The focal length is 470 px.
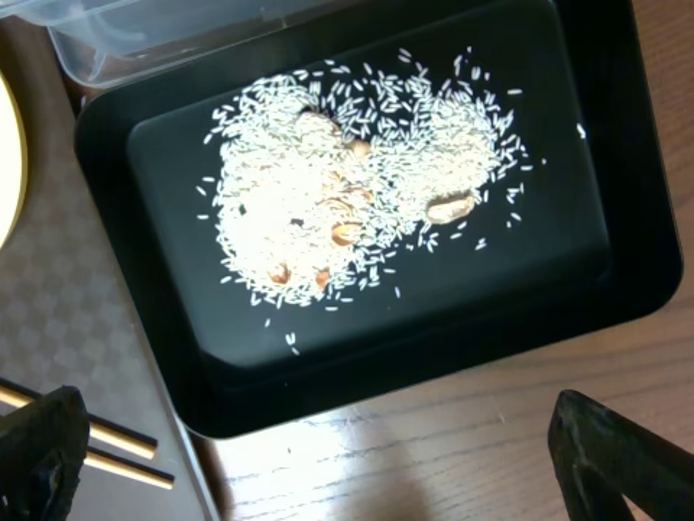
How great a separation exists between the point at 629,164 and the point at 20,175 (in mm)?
326

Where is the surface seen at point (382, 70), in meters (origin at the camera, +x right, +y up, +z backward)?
(0.019, 0.104, -0.257)

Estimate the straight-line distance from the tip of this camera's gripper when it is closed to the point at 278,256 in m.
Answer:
0.181

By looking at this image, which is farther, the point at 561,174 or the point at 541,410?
the point at 541,410

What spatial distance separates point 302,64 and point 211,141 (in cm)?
6.5

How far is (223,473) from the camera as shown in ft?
0.964

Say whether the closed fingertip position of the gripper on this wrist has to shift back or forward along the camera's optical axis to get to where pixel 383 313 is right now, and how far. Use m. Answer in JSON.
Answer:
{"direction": "forward", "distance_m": 0.186}

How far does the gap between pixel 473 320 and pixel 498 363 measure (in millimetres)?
34

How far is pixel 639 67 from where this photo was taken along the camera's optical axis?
0.749ft

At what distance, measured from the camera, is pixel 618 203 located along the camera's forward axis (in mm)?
270

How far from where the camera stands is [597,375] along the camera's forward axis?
11.73 inches

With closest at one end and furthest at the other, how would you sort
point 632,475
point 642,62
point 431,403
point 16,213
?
point 632,475 → point 642,62 → point 16,213 → point 431,403

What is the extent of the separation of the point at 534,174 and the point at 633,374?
140 millimetres

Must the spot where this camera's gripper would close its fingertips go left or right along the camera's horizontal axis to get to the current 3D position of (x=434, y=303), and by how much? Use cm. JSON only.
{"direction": "right", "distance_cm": 5.8}

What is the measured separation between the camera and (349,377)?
272mm

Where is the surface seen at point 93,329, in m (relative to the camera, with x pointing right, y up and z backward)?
(-0.152, -0.041, -0.269)

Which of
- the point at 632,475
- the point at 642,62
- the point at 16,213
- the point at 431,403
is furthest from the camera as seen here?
the point at 431,403

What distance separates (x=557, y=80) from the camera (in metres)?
0.265

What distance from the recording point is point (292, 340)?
280 mm

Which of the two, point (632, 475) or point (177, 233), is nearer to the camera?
point (632, 475)

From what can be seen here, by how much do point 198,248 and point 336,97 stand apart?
0.115m

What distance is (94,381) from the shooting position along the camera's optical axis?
10.80 inches

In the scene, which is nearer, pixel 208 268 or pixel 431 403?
pixel 208 268

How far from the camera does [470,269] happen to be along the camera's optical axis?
0.917 ft

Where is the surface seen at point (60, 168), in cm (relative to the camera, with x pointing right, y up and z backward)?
(-16.3, 5.2, -25.4)

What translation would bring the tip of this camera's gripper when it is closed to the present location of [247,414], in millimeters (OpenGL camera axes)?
(-49, -53, -167)

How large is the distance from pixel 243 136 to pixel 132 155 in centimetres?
6.4
